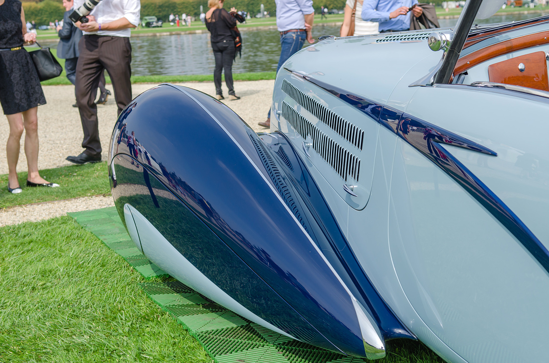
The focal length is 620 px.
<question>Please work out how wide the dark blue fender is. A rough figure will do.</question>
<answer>around 0.6m</answer>
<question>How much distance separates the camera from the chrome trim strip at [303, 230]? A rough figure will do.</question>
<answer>around 2.5m</answer>
